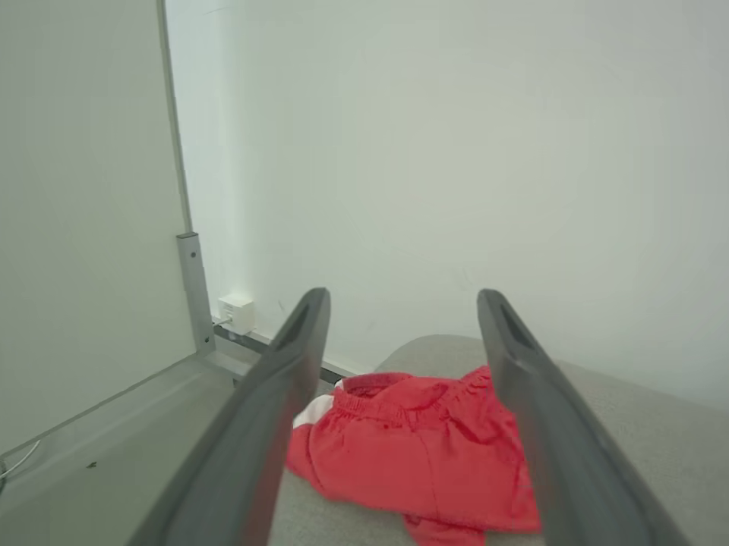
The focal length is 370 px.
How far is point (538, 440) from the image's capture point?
0.222 feet

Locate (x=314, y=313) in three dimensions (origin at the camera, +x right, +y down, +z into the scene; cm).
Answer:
(-1.3, 1.0, 9.3)

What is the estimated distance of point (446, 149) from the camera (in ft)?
2.05

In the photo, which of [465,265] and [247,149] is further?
[247,149]

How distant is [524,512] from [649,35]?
0.58m

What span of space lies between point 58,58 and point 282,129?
375 millimetres

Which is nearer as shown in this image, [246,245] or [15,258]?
[15,258]

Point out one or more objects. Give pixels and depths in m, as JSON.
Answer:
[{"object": "white socket box", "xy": [236, 313], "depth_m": 0.959}, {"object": "garment", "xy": [413, 455], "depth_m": 0.267}]

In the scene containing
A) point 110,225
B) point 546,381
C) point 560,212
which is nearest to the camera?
point 546,381

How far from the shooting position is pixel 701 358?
48.7 cm

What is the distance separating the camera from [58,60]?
60.2 cm

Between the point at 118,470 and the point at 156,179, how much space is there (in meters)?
0.57

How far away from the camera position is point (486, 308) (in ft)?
0.33

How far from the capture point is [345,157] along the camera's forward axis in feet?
2.41

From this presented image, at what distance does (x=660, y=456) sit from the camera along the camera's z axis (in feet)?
0.94

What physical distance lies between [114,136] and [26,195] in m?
0.18

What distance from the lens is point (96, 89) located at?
65.9 centimetres

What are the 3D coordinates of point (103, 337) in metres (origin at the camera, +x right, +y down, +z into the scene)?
(-0.512, 0.128, 0.736)
